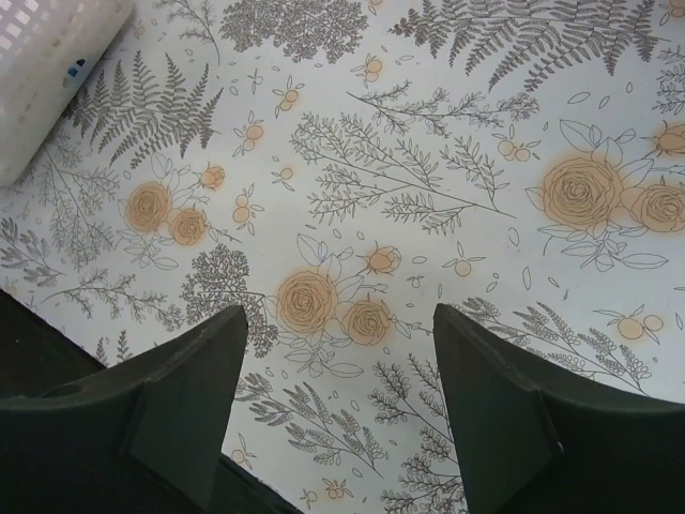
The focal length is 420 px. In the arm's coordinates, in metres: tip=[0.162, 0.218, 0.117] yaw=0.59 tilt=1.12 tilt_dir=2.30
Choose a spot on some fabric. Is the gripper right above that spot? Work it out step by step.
Fabric: at (334, 166)
Where the gripper would land: (391, 332)
Gap right in the image: about -0.034 m
Gap up in the image: about 0.109 m
Image right, in the arm's axes = (cos(yaw), sin(yaw)) = (cos(0.59), sin(0.59)) = (0.831, 0.556)
Image up, in the arm's axes = (-sin(yaw), cos(yaw)) = (-0.556, 0.831)
Move = gap right * image right + gap up * image up = -0.034 * (0.831, 0.556) + 0.109 * (-0.556, 0.831) = (-0.089, 0.072) m
New position = tip + move = (0.162, 0.218) + (-0.089, 0.072) = (0.073, 0.290) m
Length of the move = sqrt((-0.089)^2 + 0.072^2) = 0.114 m
Lined up (within 0.02 m)? 0.114 >= 0.02, so no
